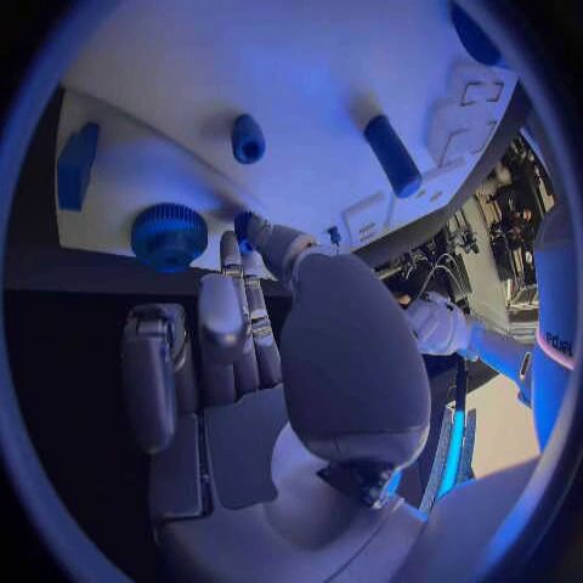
what depth is the spot at column 357, row 173 at
Reply in plain English.
Answer: The spot at column 357, row 173 sits about 116 mm away.
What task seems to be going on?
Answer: The robotic hand seems to be gripping or turning a small blue knob on the panel.
What's the distance to the round ribbed blue knob seen at column 169, row 235 from the camera position? Reply in plain English.
Answer: It's roughly 95 mm from the lens.
what depth is the spot at column 207, row 186 at
Reply in plain English.
Answer: About 93 mm.
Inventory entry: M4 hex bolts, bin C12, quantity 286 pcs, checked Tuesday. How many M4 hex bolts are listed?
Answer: The entry lists 286 pieces.
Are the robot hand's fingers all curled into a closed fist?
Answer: No, the hand is not closed into a fist, and some of its fingers are extended toward the panel.
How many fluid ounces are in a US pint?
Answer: There are 16 US fluid ounces in a US pint.
The spot at column 220, row 159 — depth? Reply in plain English.
Answer: Roughly 78 mm.
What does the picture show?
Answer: A grey robotic hand reaches toward a pale panel fitted with several blue knobs and pegs, with another robot arm and some equipment in the background.
